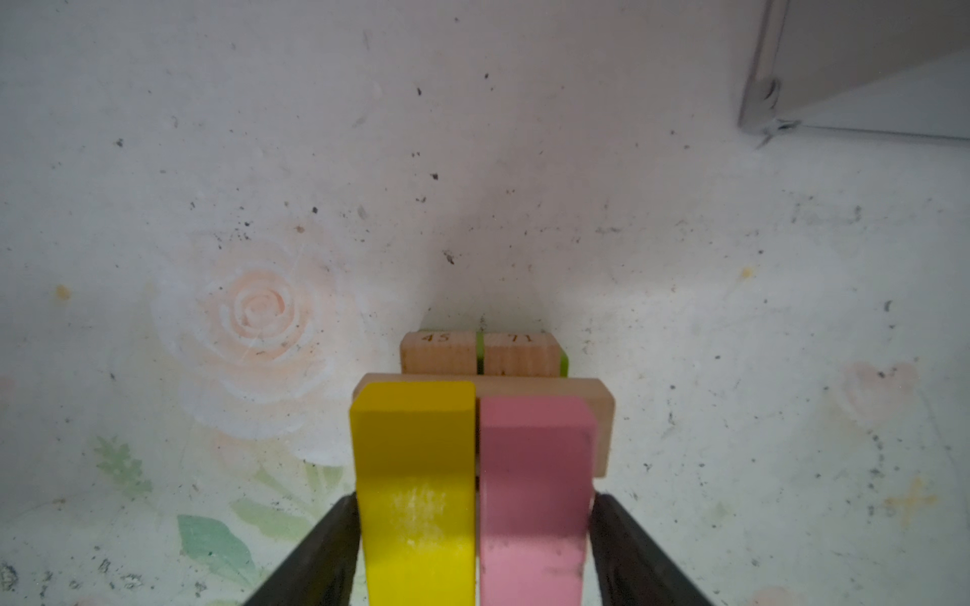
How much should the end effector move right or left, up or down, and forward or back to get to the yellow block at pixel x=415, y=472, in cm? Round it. 1 to the left / 2 up / 0 back
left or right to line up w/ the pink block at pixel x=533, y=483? right
